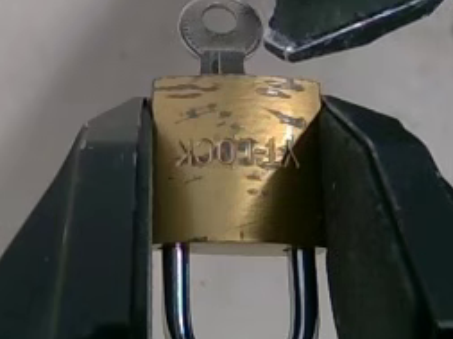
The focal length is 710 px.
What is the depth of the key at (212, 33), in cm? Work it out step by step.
True span ≈ 1.2 cm
Edge pixels: (182, 35), (262, 31)
Span in pixels = √((262 - 182)² + (35 - 31)²) = 80 px
Distance from the camera = focal length × true span / span in pixels = 710 × 1.2 / 80 = 10.7 cm
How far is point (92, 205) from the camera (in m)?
0.071
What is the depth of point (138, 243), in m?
0.067
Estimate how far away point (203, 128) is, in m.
0.093
